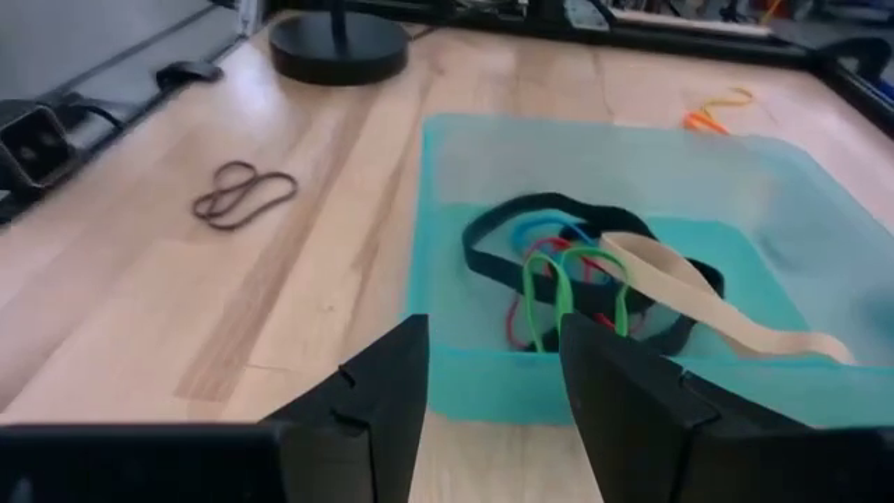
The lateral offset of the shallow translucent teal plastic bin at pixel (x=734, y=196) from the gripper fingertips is 196 millimeters right.
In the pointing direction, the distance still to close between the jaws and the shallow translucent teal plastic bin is 226 millimeters.
